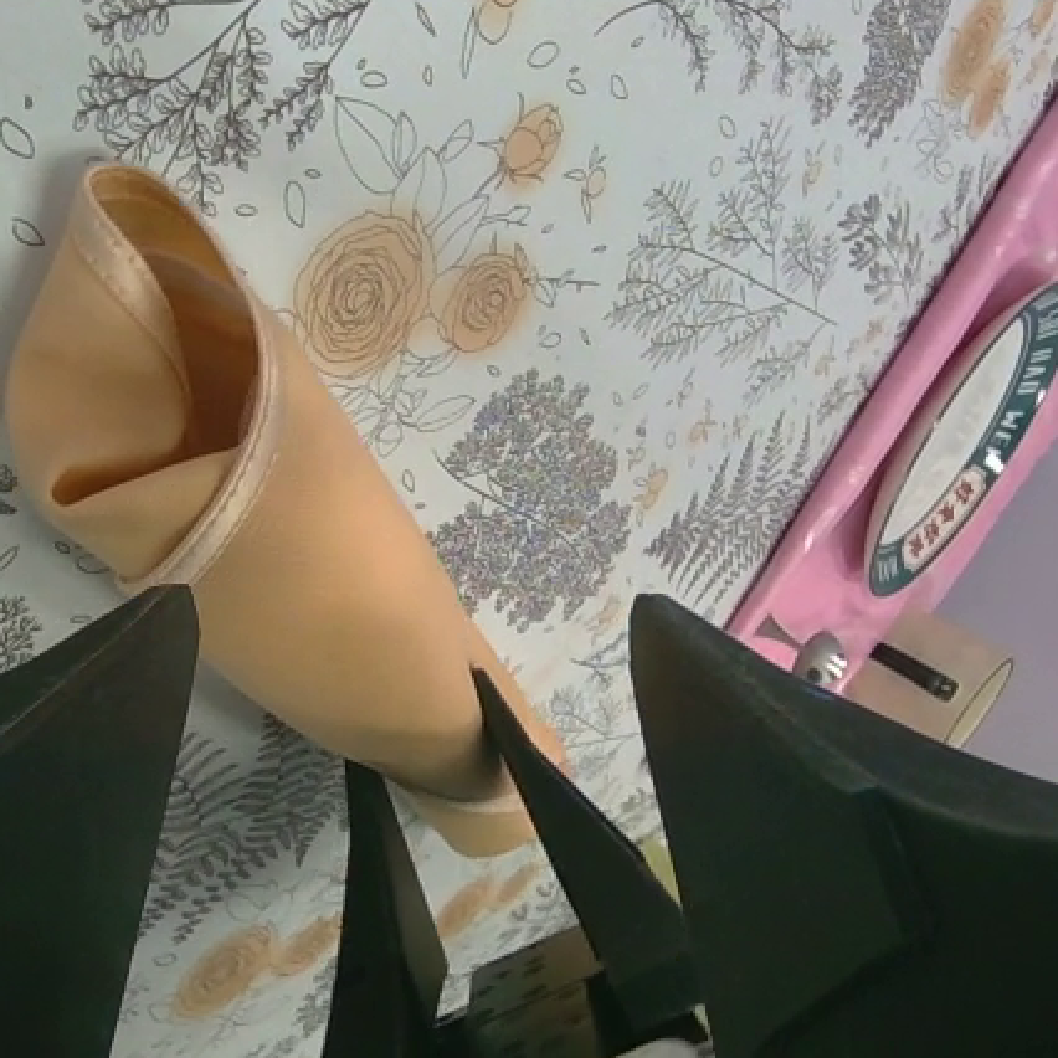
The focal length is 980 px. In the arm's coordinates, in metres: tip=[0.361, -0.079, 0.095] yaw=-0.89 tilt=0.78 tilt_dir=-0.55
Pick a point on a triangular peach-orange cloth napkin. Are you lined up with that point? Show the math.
Triangular peach-orange cloth napkin: pixel (185, 445)
Spot straight below the gripper: (246, 488)
Gap right in the picture ≈ -0.004 m
Gap up in the picture ≈ 0.005 m
Picture right, in the arm's axes = (cos(yaw), sin(yaw)) = (cos(-0.89), sin(-0.89)) = (0.629, -0.777)
Picture up, in the arm's axes = (-sin(yaw), cos(yaw)) = (0.777, 0.629)
Move = gap right × picture right + gap up × picture up = -0.004 × (0.629, -0.777) + 0.005 × (0.777, 0.629) = (0.001, 0.006) m
Goal = tip + move = (0.361, -0.079) + (0.001, 0.006) = (0.362, -0.073) m
Distance to move = √(0.001² + 0.006²) = 0.006 m
Lined up (within 0.02 m)? 0.006 < 0.02, so yes
